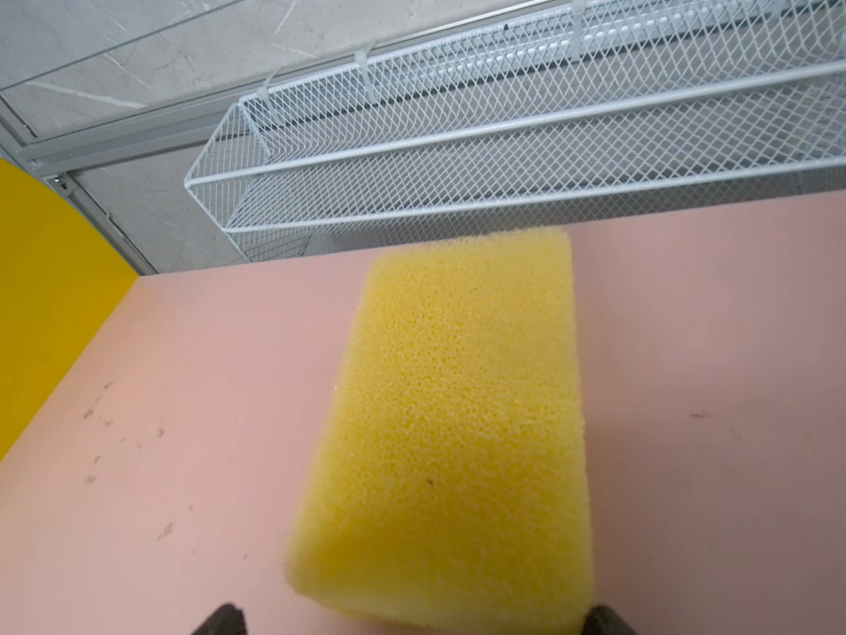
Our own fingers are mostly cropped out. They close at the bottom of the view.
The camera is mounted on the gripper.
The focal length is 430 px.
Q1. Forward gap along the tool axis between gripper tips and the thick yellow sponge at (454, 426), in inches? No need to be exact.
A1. 1 in from the fingertips.

